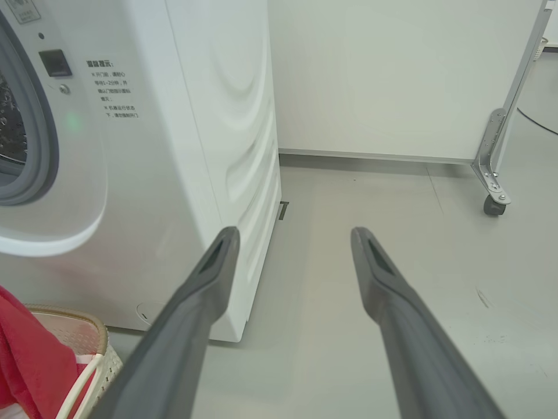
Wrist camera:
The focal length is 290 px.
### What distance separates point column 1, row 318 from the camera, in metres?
0.259 m.

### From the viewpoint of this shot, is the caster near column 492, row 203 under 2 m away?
Yes.

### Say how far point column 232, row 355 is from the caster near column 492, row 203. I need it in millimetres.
737 mm.

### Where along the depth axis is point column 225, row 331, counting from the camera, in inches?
18.3 in.

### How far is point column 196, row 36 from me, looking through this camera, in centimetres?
29.4 cm.

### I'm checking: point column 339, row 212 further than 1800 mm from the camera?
No.

